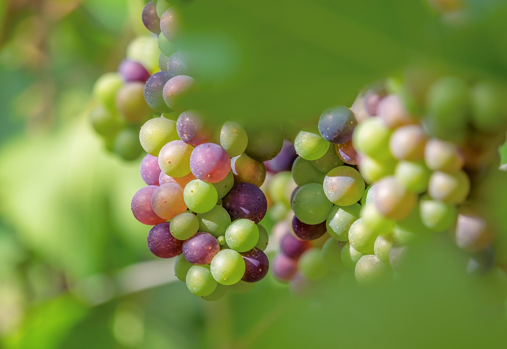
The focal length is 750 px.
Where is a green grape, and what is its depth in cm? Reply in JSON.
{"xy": [447, 109], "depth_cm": 18.1}
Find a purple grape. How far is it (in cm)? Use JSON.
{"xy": [245, 202], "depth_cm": 24.9}
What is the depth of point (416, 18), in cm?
18.2
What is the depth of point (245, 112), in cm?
16.3
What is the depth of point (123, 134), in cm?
32.5
